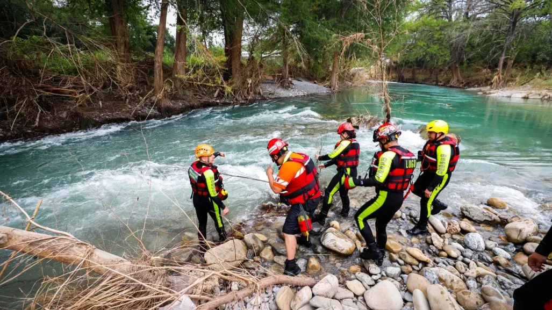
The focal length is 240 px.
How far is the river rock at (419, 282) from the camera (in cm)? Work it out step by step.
Edge pixels: (406, 279), (430, 283)
True size ~ 30.2 cm
Size in pixels = sqrt((430 - 406)**2 + (283 - 279)**2) = 24 px
Distance from the camera = focal length * true size / size in pixels = 240 * 30.2 / 24 = 302.0 cm
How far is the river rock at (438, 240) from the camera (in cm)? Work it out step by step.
Edge pixels: (430, 233), (444, 245)
True size ~ 29.7 cm
Size in pixels = sqrt((444 - 430)**2 + (245 - 233)**2) = 18 px
Distance from the camera = focal length * true size / size in pixels = 240 * 29.7 / 18 = 396.0 cm
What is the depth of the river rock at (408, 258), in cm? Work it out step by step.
Edge pixels: (399, 252), (417, 265)
True size ~ 33.2 cm
Size in pixels = sqrt((417 - 399)**2 + (265 - 252)**2) = 22 px
Distance from the camera = focal length * true size / size in pixels = 240 * 33.2 / 22 = 362.2 cm
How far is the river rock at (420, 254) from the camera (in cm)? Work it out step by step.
Edge pixels: (407, 247), (430, 262)
True size ~ 41.7 cm
Size in pixels = sqrt((430 - 407)**2 + (262 - 247)**2) = 27 px
Distance from the camera = focal length * true size / size in pixels = 240 * 41.7 / 27 = 370.7 cm
